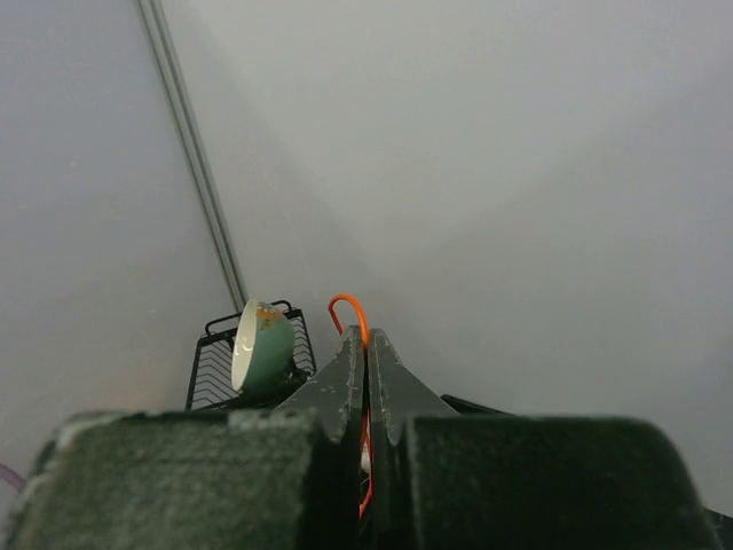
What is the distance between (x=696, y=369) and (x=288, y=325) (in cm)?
59.4

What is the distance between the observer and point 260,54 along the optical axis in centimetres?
70.5

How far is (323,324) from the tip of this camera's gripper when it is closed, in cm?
82.4

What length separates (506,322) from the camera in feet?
2.349

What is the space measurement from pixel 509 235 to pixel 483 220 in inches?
1.63

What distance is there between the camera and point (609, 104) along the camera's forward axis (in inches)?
19.71

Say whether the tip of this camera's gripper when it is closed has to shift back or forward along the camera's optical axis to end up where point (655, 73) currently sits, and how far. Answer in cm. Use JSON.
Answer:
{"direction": "forward", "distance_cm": 31.7}

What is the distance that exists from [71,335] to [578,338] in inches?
32.75

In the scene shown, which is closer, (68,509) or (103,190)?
(68,509)

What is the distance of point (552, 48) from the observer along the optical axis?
1.653 ft

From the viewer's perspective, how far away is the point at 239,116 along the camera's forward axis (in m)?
0.790

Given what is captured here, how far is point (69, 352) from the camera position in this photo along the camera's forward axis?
76.7 cm

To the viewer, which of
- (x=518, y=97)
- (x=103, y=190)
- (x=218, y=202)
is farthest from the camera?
(x=218, y=202)

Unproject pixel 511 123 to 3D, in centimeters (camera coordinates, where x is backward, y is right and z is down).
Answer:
(-56.5, 17.8, -19.8)

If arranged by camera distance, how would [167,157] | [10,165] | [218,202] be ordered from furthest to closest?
1. [218,202]
2. [167,157]
3. [10,165]

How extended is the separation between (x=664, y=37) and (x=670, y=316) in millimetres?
334

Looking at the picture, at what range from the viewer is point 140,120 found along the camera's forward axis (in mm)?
802

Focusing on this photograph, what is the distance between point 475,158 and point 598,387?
0.401 meters

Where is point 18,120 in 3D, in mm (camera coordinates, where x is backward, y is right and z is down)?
(-655, -520, -235)

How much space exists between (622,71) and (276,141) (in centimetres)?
52.7

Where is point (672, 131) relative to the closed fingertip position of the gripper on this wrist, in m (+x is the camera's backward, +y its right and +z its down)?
(-0.332, 0.330, -0.181)

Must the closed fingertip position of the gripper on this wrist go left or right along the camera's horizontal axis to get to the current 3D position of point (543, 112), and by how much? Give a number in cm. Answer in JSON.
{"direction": "right", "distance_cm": 21.1}

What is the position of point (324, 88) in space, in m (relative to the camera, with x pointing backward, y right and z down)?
(-0.677, -0.070, -0.289)

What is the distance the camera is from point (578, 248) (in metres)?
0.598

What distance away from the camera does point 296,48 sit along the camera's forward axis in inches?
26.31

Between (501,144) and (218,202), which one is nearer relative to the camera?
(501,144)

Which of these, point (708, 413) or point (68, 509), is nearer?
point (68, 509)
